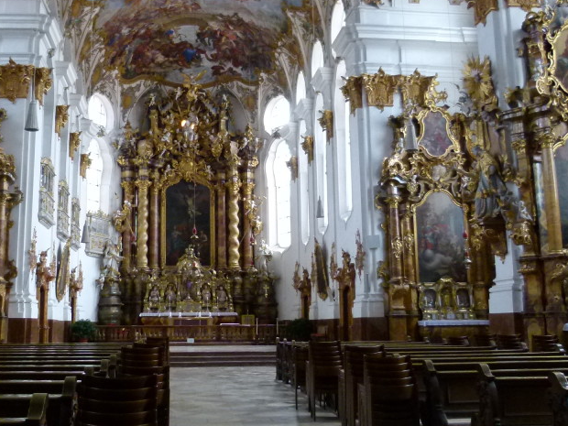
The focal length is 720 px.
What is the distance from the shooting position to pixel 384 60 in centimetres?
1623

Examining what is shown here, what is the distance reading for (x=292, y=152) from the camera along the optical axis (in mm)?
24742

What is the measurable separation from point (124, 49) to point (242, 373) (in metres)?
13.1

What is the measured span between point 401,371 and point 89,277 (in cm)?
1933

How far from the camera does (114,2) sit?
20706 mm

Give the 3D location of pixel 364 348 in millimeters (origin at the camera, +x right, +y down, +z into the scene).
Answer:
(871, 1483, 7984)

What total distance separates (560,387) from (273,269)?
75.3 ft

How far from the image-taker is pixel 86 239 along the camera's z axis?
77.1 ft

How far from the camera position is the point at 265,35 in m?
23.8

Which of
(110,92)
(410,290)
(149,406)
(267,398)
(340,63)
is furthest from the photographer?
(110,92)

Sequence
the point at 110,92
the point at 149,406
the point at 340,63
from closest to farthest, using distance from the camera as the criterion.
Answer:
the point at 149,406
the point at 340,63
the point at 110,92

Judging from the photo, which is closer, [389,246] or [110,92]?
[389,246]

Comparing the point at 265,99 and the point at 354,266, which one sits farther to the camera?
the point at 265,99

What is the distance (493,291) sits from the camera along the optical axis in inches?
420

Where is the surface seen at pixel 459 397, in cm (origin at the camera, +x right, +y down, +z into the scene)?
(141, 149, 597)

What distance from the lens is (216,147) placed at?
89.7ft

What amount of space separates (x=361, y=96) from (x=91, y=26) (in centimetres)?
897

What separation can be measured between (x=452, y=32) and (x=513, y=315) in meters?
8.61

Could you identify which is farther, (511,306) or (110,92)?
(110,92)

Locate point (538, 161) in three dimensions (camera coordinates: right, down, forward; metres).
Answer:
(3.40, -0.69, 9.84)

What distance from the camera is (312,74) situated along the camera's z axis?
21131mm

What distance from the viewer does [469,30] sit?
1650 centimetres

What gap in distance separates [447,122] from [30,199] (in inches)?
357
